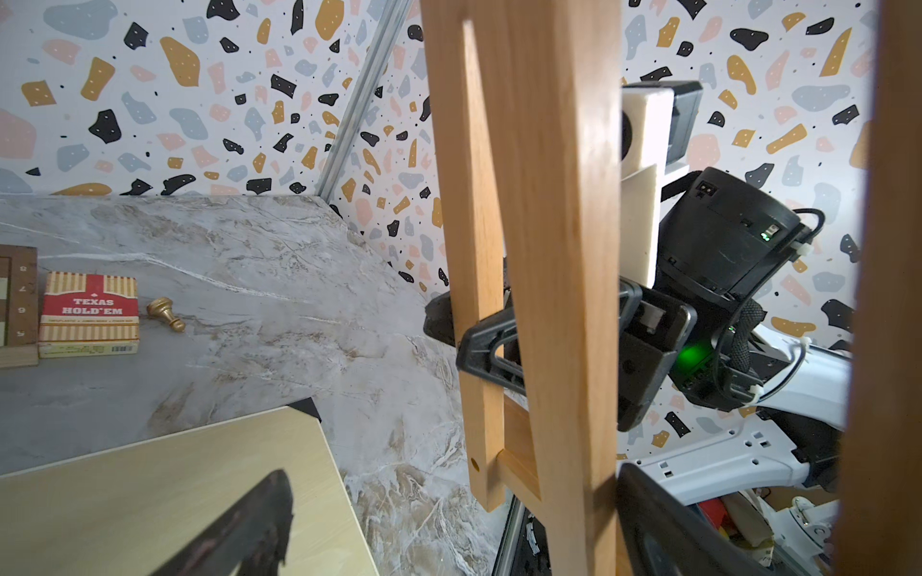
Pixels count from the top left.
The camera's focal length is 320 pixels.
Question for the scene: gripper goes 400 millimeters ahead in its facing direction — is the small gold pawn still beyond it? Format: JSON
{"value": false}
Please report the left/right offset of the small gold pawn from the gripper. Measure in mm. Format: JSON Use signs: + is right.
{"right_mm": -338}
